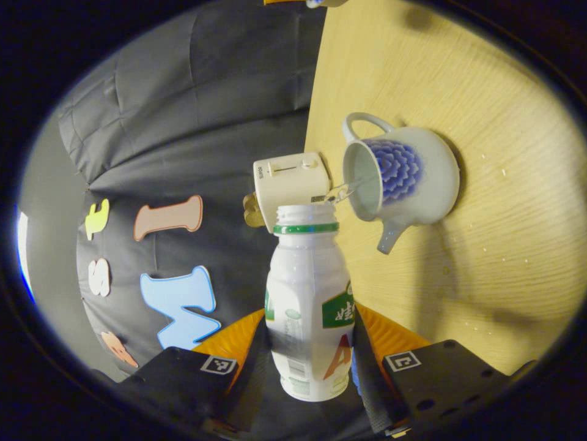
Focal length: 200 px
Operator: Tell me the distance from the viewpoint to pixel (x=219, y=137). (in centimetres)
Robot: 68.7 centimetres
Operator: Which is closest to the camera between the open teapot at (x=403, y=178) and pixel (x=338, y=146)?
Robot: the open teapot at (x=403, y=178)
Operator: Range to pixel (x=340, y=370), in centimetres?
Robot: 9.5 centimetres
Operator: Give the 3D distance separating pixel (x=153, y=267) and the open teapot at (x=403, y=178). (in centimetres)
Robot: 76.5 centimetres
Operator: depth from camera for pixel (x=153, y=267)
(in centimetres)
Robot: 55.7 centimetres
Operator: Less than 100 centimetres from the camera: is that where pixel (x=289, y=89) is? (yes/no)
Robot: yes
